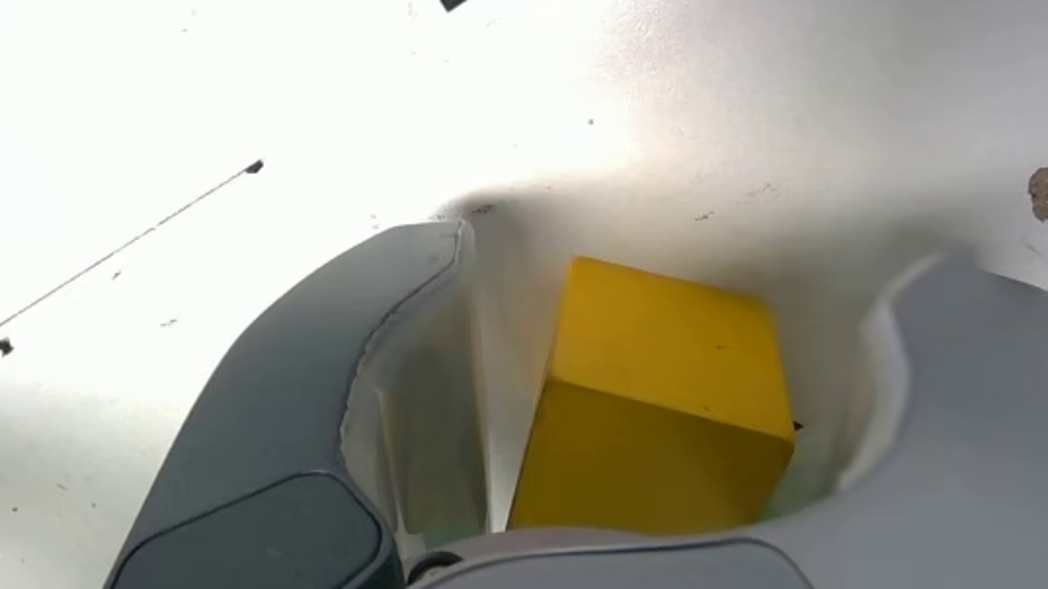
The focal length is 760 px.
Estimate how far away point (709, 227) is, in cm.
14.2
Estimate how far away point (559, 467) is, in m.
0.127
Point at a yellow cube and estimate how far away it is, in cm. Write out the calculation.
Pixel: (662, 435)
Edges: (543, 391), (790, 448)
Size in the image = sqrt((790 - 543)**2 + (448 - 391)**2) = 253 px
True size ~ 3.9 cm
Depth = focal length * true size / size in the image = 760 * 3.9 / 253 = 11.7 cm
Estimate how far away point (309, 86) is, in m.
0.145
